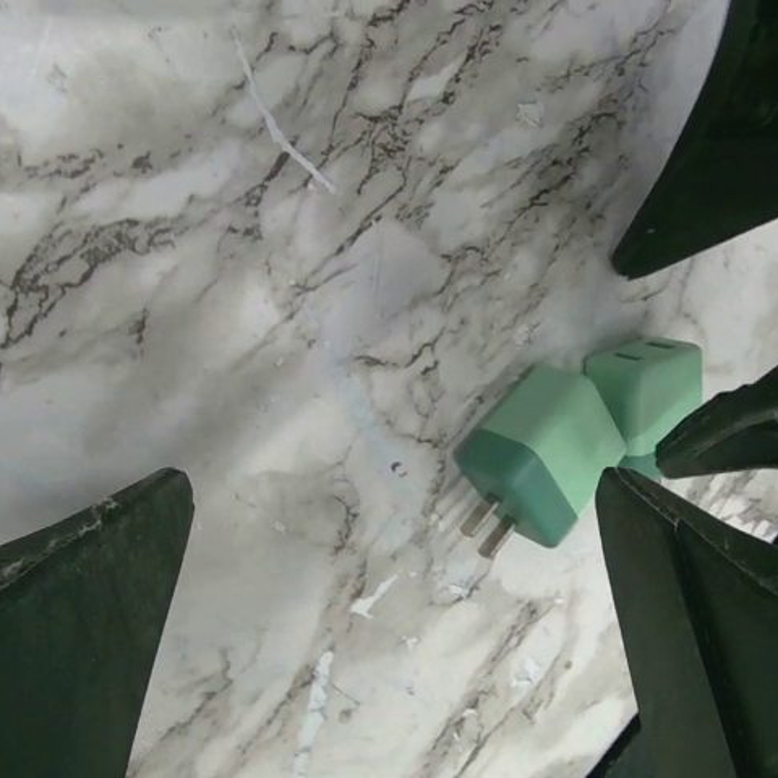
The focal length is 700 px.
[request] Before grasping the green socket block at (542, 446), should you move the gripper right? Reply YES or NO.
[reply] YES.
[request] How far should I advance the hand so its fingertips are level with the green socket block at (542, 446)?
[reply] 44mm.
